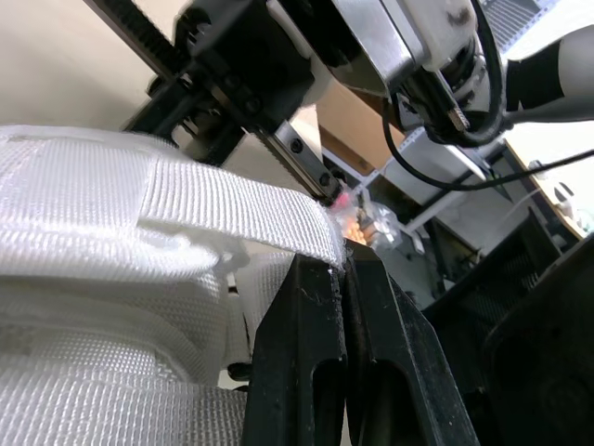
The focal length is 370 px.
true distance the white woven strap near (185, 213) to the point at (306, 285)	2.7cm
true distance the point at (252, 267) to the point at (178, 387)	3.7cm
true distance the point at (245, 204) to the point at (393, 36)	5.3cm
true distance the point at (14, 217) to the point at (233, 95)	8.2cm
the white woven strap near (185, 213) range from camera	6.7cm
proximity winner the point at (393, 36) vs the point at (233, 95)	The point at (393, 36)
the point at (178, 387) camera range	7.0cm
